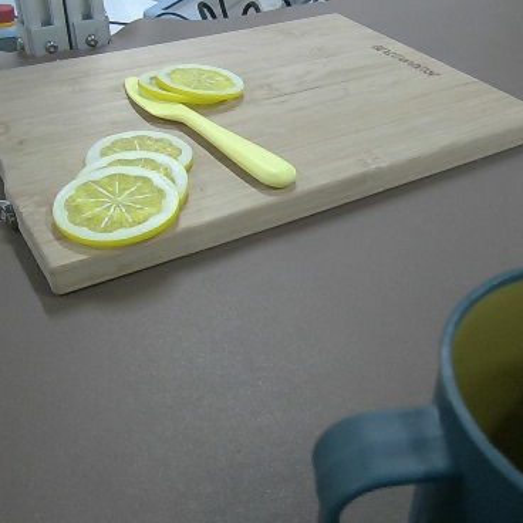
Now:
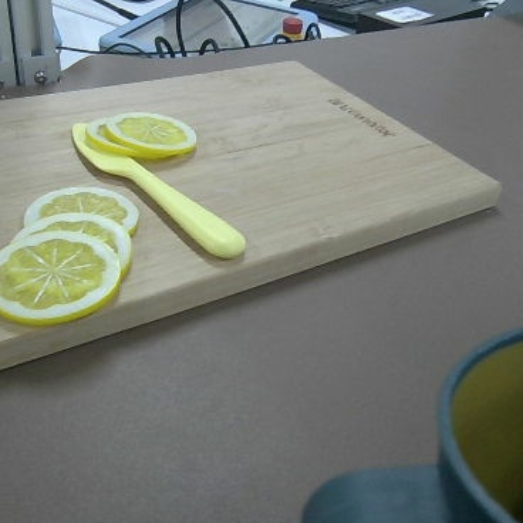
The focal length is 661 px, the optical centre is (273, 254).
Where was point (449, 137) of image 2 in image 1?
[496, 77]
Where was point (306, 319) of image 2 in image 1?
[358, 242]
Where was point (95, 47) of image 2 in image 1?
[140, 18]
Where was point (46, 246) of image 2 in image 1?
[108, 180]
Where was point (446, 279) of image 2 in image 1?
[496, 204]
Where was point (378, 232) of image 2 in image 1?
[426, 162]
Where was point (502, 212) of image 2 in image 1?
out of view
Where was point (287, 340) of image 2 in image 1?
[341, 261]
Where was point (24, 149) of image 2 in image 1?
[82, 102]
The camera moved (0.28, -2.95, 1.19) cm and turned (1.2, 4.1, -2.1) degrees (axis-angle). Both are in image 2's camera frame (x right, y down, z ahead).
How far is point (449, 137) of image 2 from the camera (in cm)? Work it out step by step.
Same point in image 1: (496, 77)
Lens distortion: small
Without the rotation = (496, 77) rotated by (-1.2, -4.1, 2.1) degrees = (449, 103)
Shift in y = 103 - 137 = -34 px
Pixels from centre = 103 - 254 = -151 px
Depth = (focal length * move down - pixels from centre * move ahead) / shift = (661 * (-2.95) - (-151) * 1.19) / (-34) = (-1949.95 - (-179.69)) / (-34) = -1770.26 / (-34) = 52.1 cm
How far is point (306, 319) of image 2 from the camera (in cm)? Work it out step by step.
Same point in image 1: (358, 242)
Lens distortion: small
Without the rotation = (358, 242) rotated by (-1.2, -4.1, 2.1) degrees = (310, 258)
Shift in y = 258 - 319 = -61 px
Pixels from centre = 258 - 254 = 4 px
Depth = (focal length * move down - pixels from centre * move ahead) / shift = (661 * (-2.95) - 4 * 1.19) / (-61) = (-1949.95 - 4.76) / (-61) = -1954.71 / (-61) = 32.0 cm
